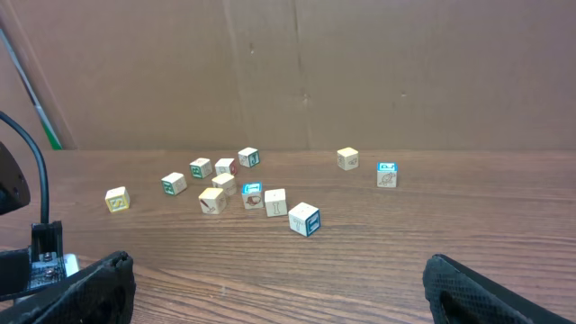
Please work out how wide the pale cube at (212, 197) is. No need to be exact. Reply in plain English.
Answer: A gripper closing on the pale cube at (212, 197) needs an opening of about 4 cm.
How broad is the printed cube at (304, 212)? No need to be exact. Reply in plain English.
Answer: The real-world width of the printed cube at (304, 212) is close to 4 cm.
Kindly provide the distance between the pale cube at (212, 197) and the printed cube at (304, 212). No need to be exact. Reply in plain English.
Answer: The distance separating the pale cube at (212, 197) and the printed cube at (304, 212) is roughly 15 cm.
Could you estimate how far the white cube at (274, 196) is from the camera? No need to be exact. Reply in plain English.
Answer: The photo places the white cube at (274, 196) at a depth of 44 cm.
At what distance from the camera does the pale cube at (212, 197) appear? No need to be exact. Reply in plain English.
Answer: The pale cube at (212, 197) appears at a camera distance of 46 cm.
